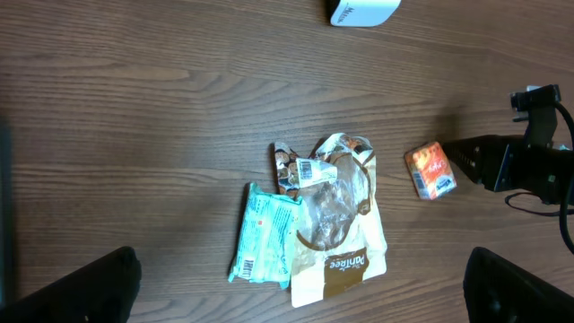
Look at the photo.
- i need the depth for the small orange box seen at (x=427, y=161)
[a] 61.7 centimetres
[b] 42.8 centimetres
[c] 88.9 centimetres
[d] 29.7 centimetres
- b
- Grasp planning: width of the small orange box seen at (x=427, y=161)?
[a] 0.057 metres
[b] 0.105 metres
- a
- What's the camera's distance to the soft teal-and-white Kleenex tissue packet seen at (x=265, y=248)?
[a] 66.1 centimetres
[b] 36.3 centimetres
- b
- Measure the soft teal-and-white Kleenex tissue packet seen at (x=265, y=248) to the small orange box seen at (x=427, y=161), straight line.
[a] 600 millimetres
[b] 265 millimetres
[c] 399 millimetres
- b
